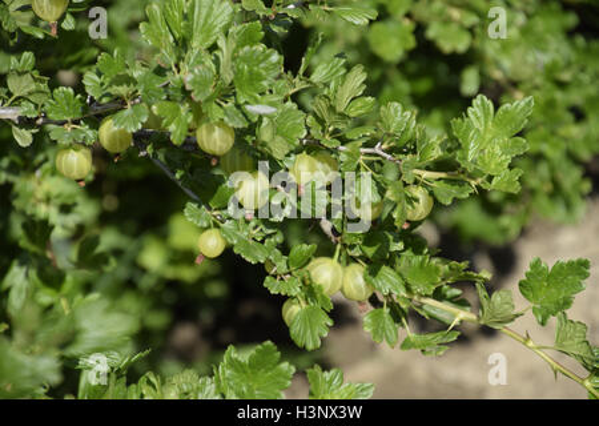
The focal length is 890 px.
Operator: Can I get the width of the unripe gooseberry seen at (326, 274)? Give it in cm. Roughly is fine. Reply in plain English.
Robot: Measured across, the unripe gooseberry seen at (326, 274) comes to 2 centimeters.
Operator: I'd like to know the distance between the young leaf seen at (254, 374) and the unripe gooseberry seen at (326, 274). Give it in cm. Roughly is fine. Reply in plain English.
Robot: The young leaf seen at (254, 374) and the unripe gooseberry seen at (326, 274) sit about 6 centimeters from each other.
